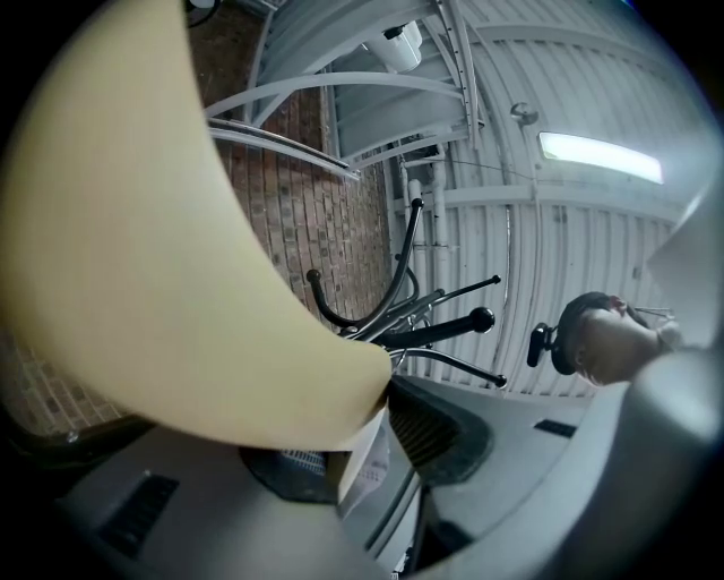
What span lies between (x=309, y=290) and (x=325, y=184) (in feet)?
1.741

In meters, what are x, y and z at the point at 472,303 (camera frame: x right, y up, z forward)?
(1.021, -0.103, 1.459)

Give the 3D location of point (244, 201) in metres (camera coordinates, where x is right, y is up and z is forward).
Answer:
(-0.402, 0.307, 0.467)

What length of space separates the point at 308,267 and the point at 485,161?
5.518 feet

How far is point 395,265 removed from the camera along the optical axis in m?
1.429

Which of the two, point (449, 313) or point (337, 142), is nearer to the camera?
point (337, 142)

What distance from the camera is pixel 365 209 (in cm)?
106.0

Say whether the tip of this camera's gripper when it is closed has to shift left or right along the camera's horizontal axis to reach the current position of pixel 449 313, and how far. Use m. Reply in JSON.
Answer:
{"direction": "right", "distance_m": 0.846}

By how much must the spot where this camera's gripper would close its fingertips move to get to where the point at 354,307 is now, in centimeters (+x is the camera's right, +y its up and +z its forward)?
(-6.5, -3.9, 90.8)

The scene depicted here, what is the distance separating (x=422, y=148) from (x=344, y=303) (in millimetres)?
1408

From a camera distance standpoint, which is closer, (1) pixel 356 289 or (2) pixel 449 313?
(1) pixel 356 289

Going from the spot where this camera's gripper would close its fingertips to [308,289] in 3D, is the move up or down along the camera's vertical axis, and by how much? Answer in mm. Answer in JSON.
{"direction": "up", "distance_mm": 65}

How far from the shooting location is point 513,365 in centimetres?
131.5

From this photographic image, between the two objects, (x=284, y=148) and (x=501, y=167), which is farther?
(x=501, y=167)

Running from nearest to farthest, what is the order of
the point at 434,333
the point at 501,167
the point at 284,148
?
the point at 434,333, the point at 284,148, the point at 501,167

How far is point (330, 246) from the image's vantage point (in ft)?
2.704

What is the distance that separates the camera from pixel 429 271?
1.285 m

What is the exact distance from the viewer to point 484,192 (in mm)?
1022

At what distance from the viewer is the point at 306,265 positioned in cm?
71.0

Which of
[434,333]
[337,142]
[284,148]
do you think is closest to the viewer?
[434,333]

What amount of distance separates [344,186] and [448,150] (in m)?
1.164

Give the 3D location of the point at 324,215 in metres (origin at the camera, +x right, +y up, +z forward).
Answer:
(-0.193, 0.368, 0.772)

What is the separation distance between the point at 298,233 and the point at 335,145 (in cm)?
47.7

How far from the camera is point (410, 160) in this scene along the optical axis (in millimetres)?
1099

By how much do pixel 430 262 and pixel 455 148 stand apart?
1109mm

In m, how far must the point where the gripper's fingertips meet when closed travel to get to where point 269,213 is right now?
0.660

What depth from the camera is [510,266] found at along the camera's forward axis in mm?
1202
